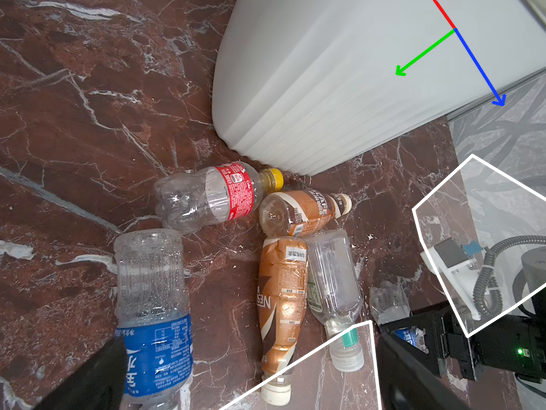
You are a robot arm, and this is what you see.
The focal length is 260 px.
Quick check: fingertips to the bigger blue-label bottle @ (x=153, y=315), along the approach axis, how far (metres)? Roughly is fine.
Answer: Approximately 0.09m.
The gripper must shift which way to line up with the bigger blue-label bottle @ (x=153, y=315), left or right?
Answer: Left.
